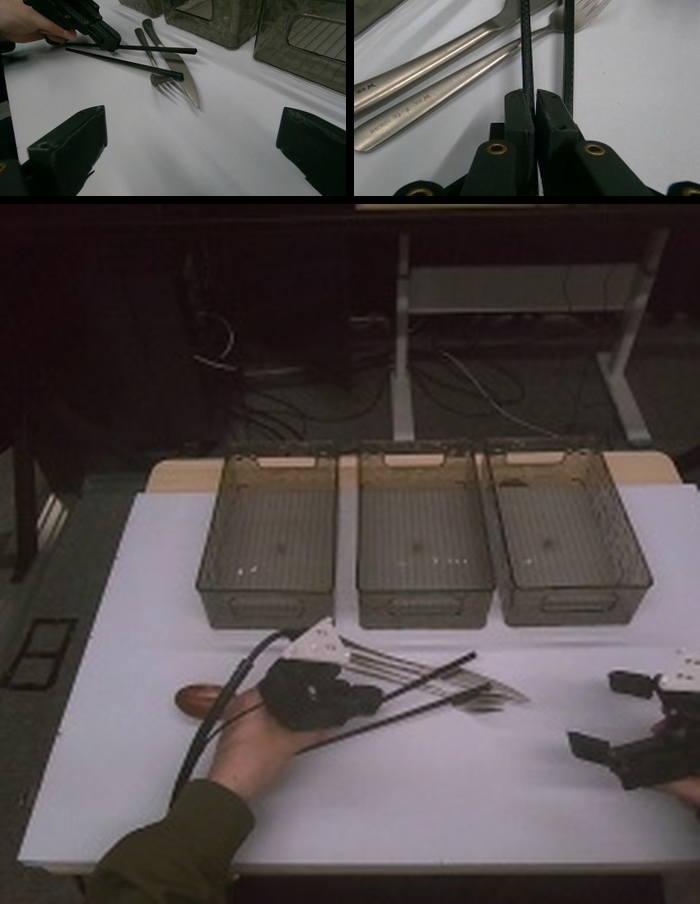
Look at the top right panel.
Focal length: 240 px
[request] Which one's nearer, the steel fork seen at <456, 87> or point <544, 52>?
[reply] The steel fork seen at <456, 87>.
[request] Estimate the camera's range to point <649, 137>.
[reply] 5.5 inches.
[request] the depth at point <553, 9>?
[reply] 6.9 inches.
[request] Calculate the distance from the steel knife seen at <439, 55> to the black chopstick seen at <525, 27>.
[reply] 2.0 inches.
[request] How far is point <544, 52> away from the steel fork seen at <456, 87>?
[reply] 2.4 inches.
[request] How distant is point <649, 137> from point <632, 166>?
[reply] 0.9 inches.
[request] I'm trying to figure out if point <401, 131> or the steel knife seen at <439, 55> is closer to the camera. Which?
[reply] Point <401, 131>.
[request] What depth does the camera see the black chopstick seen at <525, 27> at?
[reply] 5.6 inches.
